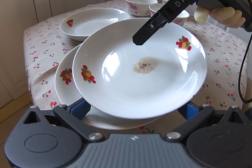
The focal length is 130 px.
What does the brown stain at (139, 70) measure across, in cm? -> About 3.3 centimetres across.
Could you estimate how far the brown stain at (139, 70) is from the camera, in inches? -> Close to 7.1 inches.
